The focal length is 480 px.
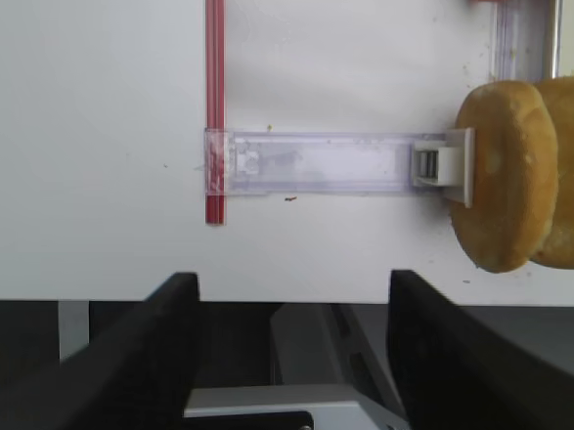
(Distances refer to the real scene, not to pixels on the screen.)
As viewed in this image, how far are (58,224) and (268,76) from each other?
149 mm

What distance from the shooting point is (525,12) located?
0.271 meters

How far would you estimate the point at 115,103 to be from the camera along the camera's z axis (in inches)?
10.71

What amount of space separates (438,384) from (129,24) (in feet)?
0.829

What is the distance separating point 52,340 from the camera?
1.025 metres

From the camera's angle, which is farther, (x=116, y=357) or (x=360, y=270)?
(x=360, y=270)

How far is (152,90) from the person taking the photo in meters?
0.272

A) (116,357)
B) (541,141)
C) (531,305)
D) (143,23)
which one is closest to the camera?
(116,357)

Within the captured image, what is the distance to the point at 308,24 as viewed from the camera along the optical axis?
269mm

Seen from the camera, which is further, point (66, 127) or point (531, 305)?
point (531, 305)

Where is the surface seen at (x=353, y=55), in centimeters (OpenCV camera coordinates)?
(3.8, -9.2, 27.2)

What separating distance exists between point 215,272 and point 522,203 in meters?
0.172

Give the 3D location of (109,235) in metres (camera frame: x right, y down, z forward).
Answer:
(-0.104, 0.012, 0.283)

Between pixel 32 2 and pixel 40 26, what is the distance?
0.014m

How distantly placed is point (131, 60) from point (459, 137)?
184mm

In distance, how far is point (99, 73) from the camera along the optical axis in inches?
10.61

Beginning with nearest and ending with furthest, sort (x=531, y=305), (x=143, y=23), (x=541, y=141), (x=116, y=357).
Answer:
(x=116, y=357), (x=541, y=141), (x=143, y=23), (x=531, y=305)

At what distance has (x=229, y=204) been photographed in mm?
283

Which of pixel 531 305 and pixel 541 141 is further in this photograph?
pixel 531 305

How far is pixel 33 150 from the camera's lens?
27.5cm

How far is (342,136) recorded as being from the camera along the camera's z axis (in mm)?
278

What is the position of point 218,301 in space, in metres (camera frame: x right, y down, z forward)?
(-0.043, 0.054, 0.301)

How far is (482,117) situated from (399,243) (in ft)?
0.309
